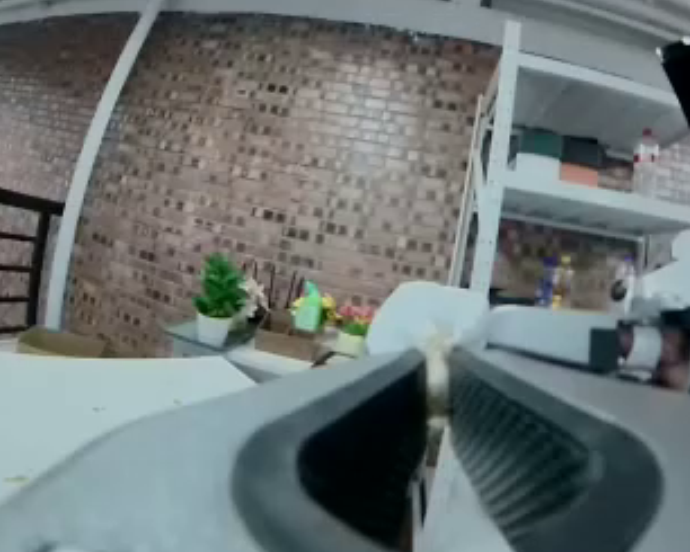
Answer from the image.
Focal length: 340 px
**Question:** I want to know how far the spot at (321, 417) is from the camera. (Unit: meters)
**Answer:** 0.086 m or so.

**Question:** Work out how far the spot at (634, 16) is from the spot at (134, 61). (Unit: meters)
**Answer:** Close to 3.091 m.

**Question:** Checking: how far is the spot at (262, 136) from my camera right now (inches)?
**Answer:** Somewhere near 65.8 in.

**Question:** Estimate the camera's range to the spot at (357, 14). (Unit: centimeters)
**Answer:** Approximately 153.3 cm.

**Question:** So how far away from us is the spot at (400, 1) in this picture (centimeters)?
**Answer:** Its depth is about 148.1 cm.

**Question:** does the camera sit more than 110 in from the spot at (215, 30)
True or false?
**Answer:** false

